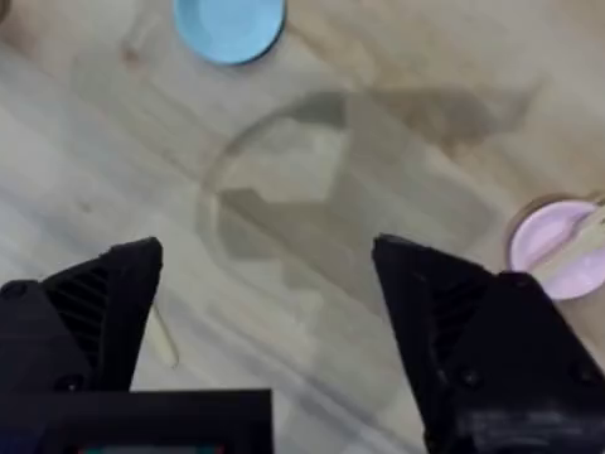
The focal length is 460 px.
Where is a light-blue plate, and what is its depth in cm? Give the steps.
Pixel: (230, 29)
Edge pixels: (179, 32), (280, 32)
Size in the image = 280 - 179 = 101 px
Physical size ~ 7.4 cm
Distance from the camera = focal length * physical size / size in the image = 460 * 7.4 / 101 = 33.7 cm
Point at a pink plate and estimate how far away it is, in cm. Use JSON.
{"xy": [546, 226], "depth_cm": 35.3}
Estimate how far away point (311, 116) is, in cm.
35.3
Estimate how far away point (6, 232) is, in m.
0.395
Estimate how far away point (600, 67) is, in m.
0.330
